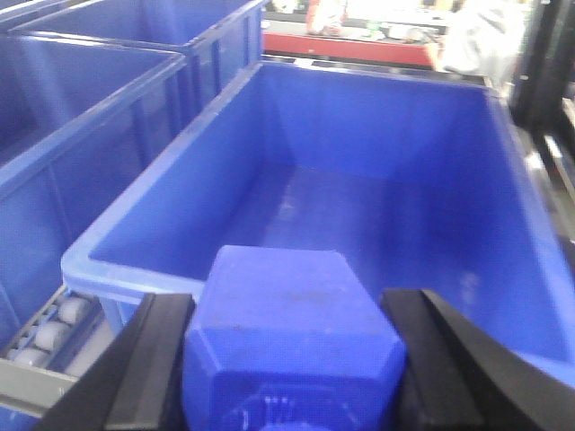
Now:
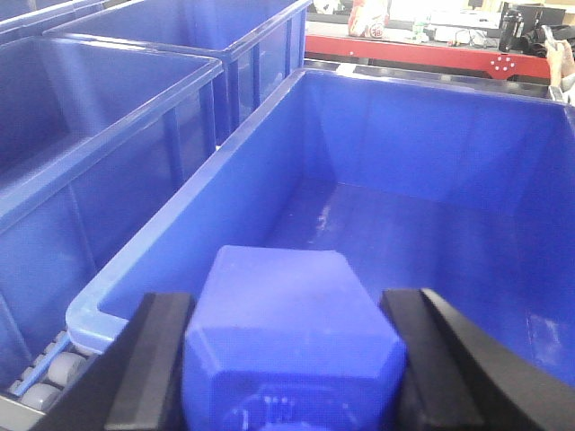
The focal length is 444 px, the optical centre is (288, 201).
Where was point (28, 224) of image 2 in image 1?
[13, 199]
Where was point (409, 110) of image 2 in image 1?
[356, 98]
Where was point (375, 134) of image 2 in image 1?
[328, 120]
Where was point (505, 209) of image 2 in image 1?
[443, 184]
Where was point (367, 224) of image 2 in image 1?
[323, 201]
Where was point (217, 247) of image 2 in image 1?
[187, 218]
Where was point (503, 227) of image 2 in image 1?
[441, 199]
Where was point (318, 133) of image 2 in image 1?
[276, 120]
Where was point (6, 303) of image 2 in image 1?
out of view
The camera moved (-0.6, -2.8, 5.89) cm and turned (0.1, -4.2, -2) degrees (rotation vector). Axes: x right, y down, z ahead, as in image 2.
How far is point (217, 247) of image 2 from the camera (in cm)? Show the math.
In image 1: (187, 218)
Lens distortion: small
Without the rotation = (187, 218) rotated by (-0.1, 4.2, 2) degrees = (220, 216)
Shift in y = 216 - 247 = -31 px
Pixels from centre = 216 - 201 = 15 px
Depth = (focal length * move down - pixels from centre * move ahead) / shift = (444 * (-2.8) - 15 * 5.89) / (-31) = (-1243.2 - 88.35) / (-31) = -1331.55 / (-31) = 43.0 cm
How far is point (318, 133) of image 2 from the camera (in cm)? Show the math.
In image 1: (276, 120)
Lens distortion: small
Without the rotation = (276, 120) rotated by (-0.1, 4.2, 2) degrees = (311, 121)
Shift in y = 121 - 133 = -12 px
Pixels from centre = 121 - 201 = -80 px
Depth = (focal length * move down - pixels from centre * move ahead) / shift = (444 * (-2.8) - (-80) * 5.89) / (-12) = (-1243.2 - (-471.2)) / (-12) = -772 / (-12) = 64.3 cm
